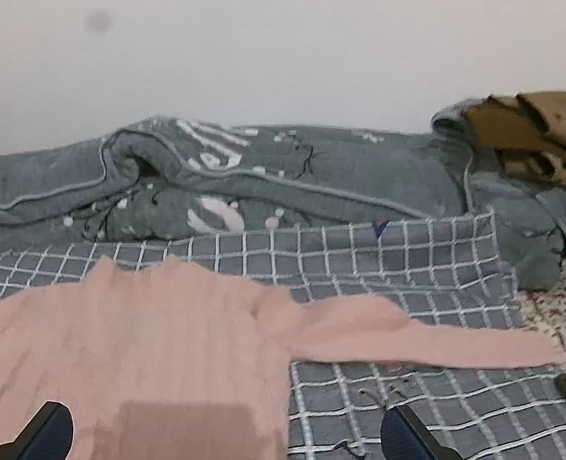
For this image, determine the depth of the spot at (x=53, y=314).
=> about 37.7 centimeters
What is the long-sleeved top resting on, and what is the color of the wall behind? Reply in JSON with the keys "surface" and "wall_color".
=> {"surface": "grey checked cloth", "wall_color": "off-white"}
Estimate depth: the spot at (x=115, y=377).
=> about 29.1 centimeters
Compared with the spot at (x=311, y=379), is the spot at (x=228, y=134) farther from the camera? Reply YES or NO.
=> YES
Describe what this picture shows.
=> A pink long-sleeved top is laid out flat on a checked grey cloth, with a rumpled grey-green quilt and a brown cloth behind it against a pale wall, and two dark gripper tips at the bottom edge.
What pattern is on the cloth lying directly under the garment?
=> It has a grid of white lines on a dark grey background.
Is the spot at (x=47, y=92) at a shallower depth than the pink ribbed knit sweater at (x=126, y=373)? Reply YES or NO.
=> NO
